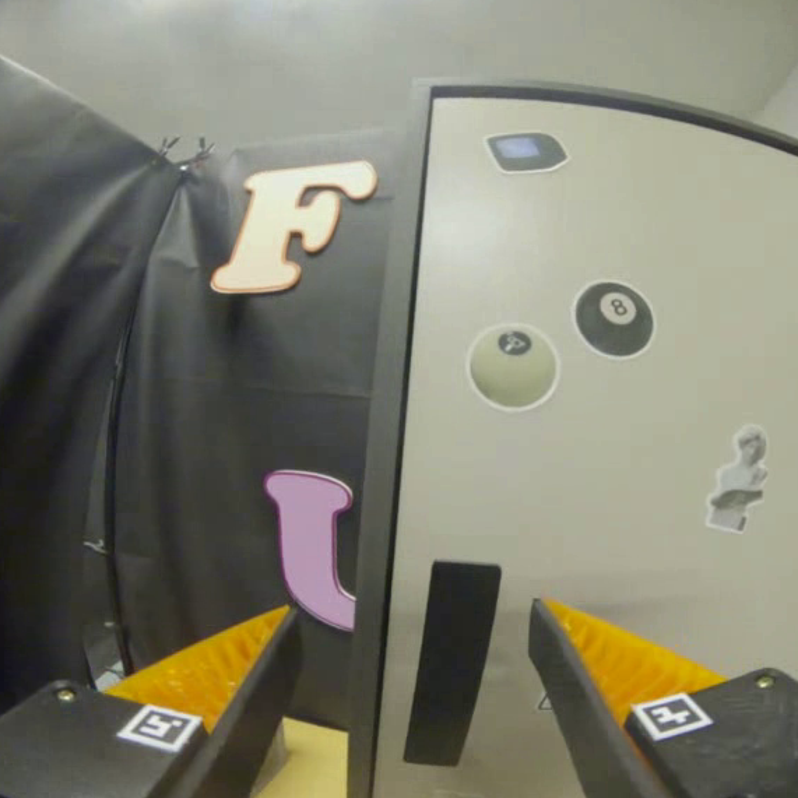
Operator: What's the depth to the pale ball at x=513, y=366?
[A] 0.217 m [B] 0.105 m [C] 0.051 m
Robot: A
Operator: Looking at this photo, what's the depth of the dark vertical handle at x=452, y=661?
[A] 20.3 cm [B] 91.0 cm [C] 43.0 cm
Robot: A
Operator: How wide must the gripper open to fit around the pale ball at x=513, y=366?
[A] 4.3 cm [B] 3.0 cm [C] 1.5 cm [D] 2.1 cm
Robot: A
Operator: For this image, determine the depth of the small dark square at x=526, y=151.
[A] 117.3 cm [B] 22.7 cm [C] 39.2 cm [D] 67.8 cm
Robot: B
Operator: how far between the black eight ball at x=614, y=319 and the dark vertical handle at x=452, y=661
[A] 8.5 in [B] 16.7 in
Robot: A
